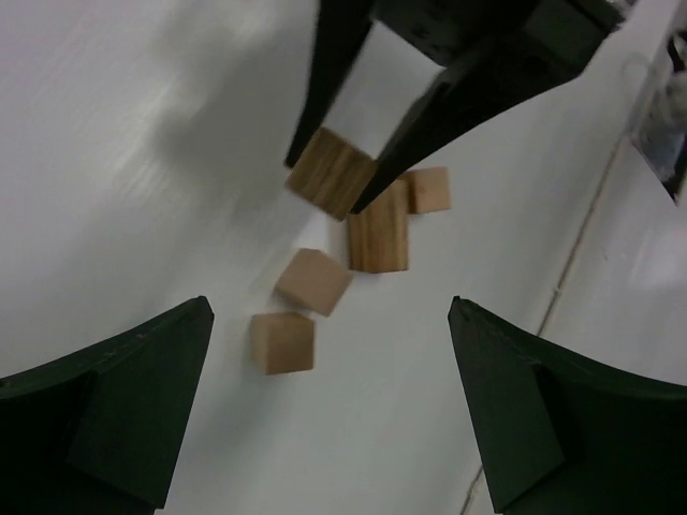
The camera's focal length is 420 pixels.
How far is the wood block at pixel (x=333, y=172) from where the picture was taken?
7.0 inches

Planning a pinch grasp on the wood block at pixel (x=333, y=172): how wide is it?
1.2 inches

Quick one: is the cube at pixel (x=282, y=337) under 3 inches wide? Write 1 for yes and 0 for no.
1

